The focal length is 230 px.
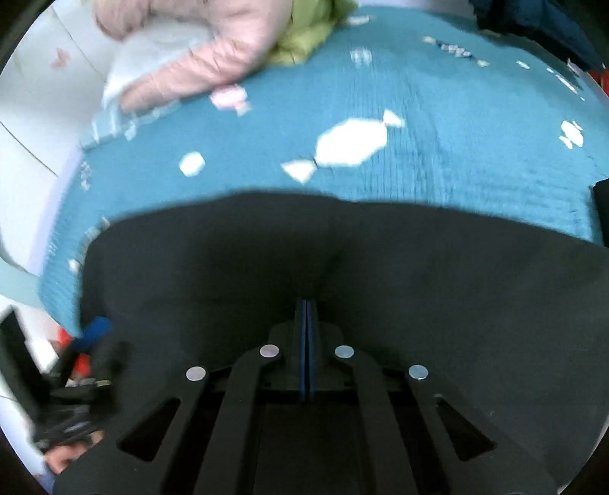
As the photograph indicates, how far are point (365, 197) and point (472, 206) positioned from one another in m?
0.118

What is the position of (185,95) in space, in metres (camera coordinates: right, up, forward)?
(-0.255, 0.329, 0.372)

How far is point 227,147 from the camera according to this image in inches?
11.75

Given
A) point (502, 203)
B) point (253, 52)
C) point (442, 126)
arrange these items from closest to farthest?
point (502, 203) → point (442, 126) → point (253, 52)

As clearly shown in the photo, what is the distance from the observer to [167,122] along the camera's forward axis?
14.94 inches

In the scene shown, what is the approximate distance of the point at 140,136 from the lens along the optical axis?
39.8cm

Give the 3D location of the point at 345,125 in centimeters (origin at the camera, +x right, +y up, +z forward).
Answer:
(5.2, 15.6, 26.5)

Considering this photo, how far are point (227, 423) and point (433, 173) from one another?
0.877 ft

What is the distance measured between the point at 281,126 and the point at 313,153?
76 mm

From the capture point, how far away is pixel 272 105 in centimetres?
31.5

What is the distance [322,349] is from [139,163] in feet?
1.559

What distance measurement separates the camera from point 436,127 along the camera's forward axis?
238 millimetres

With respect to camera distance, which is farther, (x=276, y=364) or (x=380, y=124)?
(x=380, y=124)

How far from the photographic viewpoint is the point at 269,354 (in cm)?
7.9

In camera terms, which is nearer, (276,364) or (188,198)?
(276,364)

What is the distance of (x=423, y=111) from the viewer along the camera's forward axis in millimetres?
252

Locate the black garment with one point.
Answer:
(343, 259)

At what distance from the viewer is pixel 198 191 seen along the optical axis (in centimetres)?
28.1
